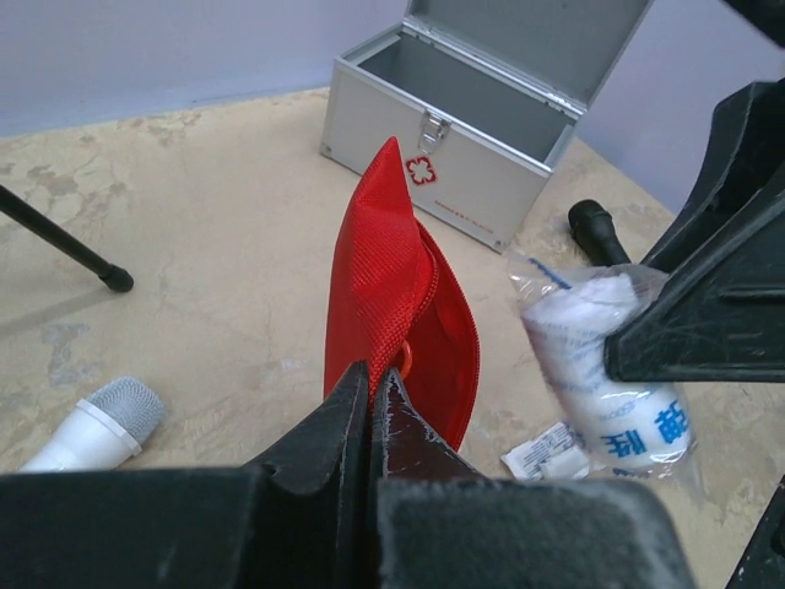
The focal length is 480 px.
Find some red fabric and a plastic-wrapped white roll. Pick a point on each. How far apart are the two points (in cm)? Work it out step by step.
Red fabric: at (396, 293), depth ≈ 14.2 cm
Plastic-wrapped white roll: at (631, 423), depth ≈ 13.4 cm
Offset across the image ≈ 7.6 cm
Depth offset = 14.2 − 13.4 = 0.8 cm
Straight-line distance = √(offset across the image² + depth offset²) = √(7.6² + 0.8²) = 7.6 cm
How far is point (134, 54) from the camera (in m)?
0.517
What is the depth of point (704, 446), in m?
0.456
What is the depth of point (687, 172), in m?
0.700
